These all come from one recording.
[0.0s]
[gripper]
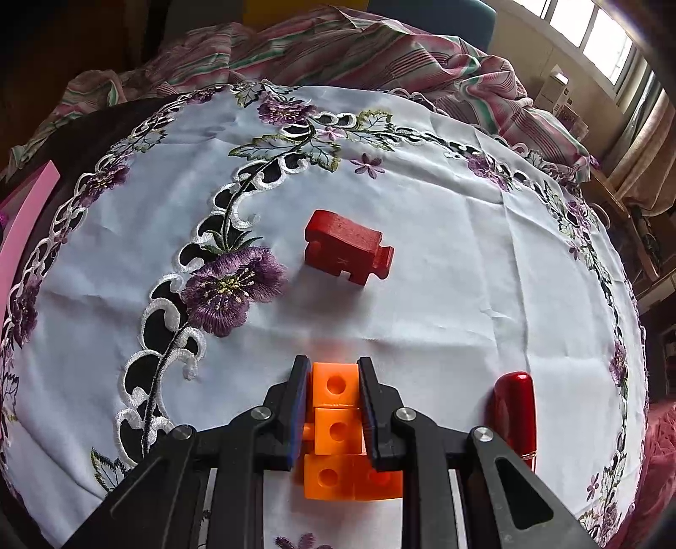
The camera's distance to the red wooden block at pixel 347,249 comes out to 0.126 metres.
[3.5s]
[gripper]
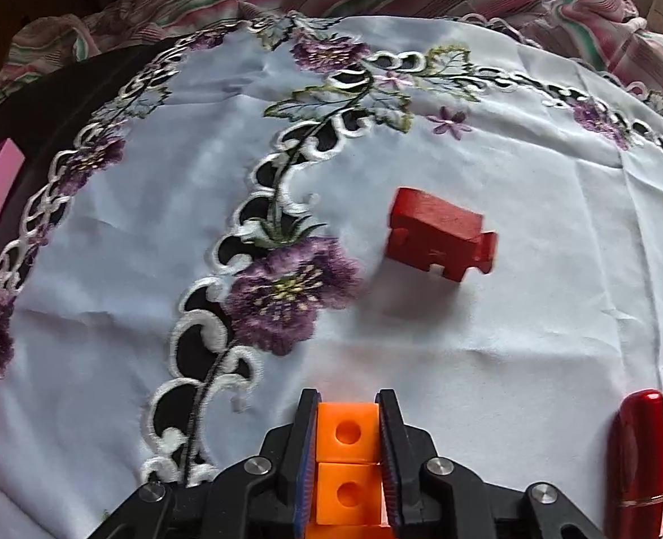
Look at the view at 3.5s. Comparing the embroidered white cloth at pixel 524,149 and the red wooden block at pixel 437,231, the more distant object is the embroidered white cloth.
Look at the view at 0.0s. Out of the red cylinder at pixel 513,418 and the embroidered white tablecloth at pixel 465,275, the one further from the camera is the embroidered white tablecloth.
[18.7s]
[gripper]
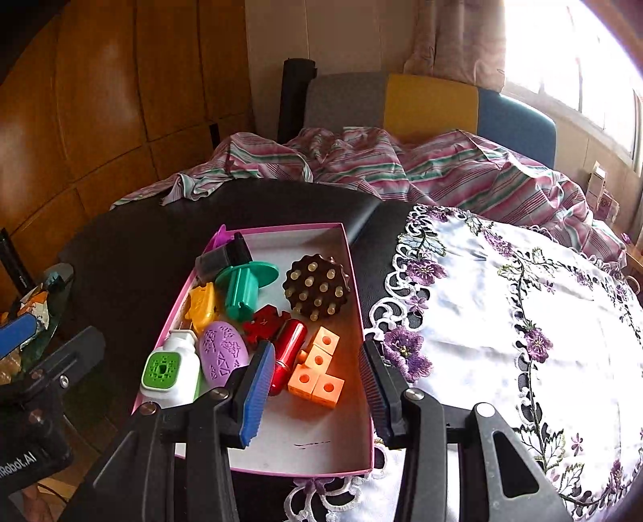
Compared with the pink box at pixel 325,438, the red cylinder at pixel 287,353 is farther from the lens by 0.038 metres.
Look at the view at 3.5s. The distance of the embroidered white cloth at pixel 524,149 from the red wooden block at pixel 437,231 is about 0.123 metres.
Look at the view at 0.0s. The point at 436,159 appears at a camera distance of 0.217 metres.
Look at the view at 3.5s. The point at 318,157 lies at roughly 0.186 metres from the camera.
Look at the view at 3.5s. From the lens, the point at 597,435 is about 0.107 metres away.
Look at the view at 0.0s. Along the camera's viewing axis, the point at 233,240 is 0.148 metres out.
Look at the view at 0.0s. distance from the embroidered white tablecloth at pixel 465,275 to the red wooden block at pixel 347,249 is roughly 0.092 metres
